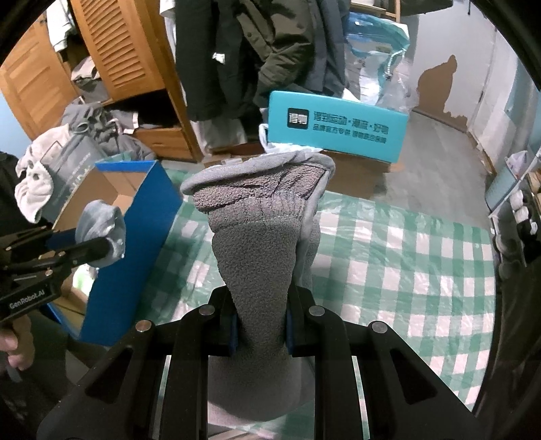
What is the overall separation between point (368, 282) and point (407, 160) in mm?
910

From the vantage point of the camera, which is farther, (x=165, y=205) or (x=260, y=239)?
(x=165, y=205)

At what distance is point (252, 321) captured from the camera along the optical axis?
0.083 metres

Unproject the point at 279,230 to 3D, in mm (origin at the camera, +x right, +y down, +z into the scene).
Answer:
(9, 6, 100)

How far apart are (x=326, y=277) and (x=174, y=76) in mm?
837

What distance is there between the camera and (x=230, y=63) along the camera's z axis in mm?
443

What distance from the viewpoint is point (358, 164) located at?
20.09 inches

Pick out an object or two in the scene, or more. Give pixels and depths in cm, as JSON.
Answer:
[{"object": "thick dark grey fleece sock", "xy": [257, 244], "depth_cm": 9.7}, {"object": "green-and-white checked cloth", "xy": [405, 263], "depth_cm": 27.5}]

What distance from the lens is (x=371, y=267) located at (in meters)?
0.285

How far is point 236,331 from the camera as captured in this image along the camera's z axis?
0.255ft

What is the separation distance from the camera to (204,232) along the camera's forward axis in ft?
1.079

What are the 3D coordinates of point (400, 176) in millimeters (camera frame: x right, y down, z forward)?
(648, -198, 804)

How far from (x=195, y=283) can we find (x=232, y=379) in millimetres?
231

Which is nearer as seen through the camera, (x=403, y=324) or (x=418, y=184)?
(x=403, y=324)

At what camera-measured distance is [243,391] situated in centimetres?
7.1

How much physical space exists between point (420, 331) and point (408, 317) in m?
0.035

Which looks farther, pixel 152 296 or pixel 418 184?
pixel 418 184

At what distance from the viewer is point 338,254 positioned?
304mm
